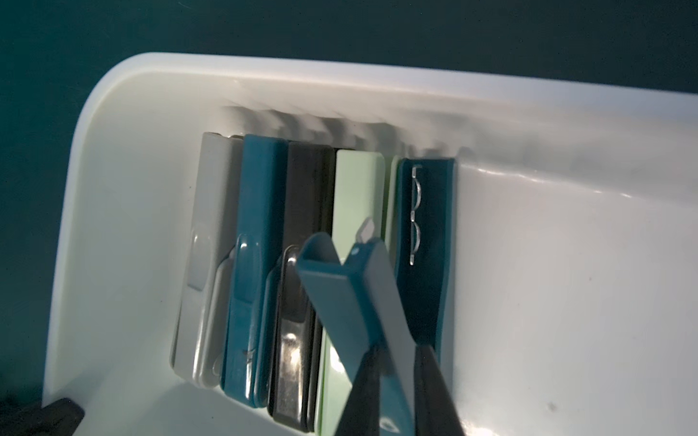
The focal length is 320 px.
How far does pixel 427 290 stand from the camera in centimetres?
14.5

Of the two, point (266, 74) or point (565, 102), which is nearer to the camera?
point (565, 102)

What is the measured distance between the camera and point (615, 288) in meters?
0.134

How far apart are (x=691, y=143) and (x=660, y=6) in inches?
3.25

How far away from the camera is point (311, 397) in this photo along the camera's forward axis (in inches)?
6.49

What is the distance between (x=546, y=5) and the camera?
0.142m

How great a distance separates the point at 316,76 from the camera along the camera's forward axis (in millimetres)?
120

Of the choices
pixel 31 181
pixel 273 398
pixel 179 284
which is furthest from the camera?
pixel 31 181

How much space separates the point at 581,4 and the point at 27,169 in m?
0.449

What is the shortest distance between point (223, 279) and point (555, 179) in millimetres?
176

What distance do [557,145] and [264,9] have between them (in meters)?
0.193

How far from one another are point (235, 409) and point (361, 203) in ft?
0.554

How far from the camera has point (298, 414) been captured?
0.166m

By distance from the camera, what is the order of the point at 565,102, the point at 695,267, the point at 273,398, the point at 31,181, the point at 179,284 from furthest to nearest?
the point at 31,181, the point at 179,284, the point at 273,398, the point at 695,267, the point at 565,102

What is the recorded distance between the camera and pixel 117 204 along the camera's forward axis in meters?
0.181

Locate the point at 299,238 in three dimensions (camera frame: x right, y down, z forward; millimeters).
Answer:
(-23, 9, 161)

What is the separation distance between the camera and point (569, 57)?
138 mm

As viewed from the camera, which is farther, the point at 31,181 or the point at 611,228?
the point at 31,181

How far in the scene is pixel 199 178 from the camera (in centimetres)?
18.6

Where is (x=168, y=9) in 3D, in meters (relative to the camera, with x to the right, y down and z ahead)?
(-0.132, -0.145, 0.246)

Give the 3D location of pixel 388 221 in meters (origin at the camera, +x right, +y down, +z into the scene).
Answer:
(0.019, 0.001, 0.147)

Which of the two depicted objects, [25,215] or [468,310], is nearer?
[468,310]

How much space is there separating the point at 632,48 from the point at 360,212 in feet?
0.458
